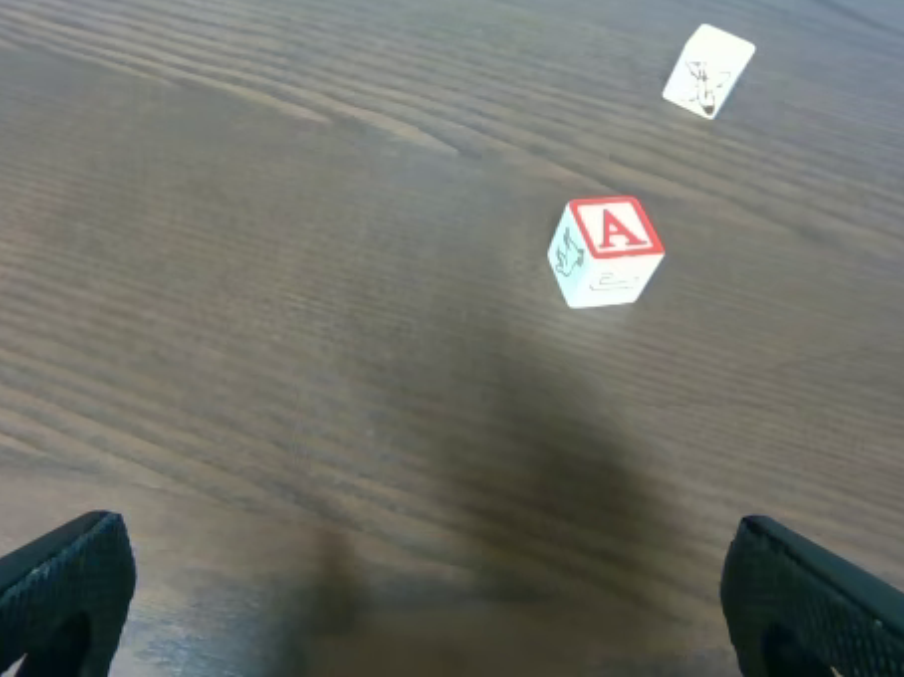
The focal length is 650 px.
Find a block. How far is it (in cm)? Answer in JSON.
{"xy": [606, 251], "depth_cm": 23.2}
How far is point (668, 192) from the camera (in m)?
0.298
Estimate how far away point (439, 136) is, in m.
0.301
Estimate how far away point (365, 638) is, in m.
0.179
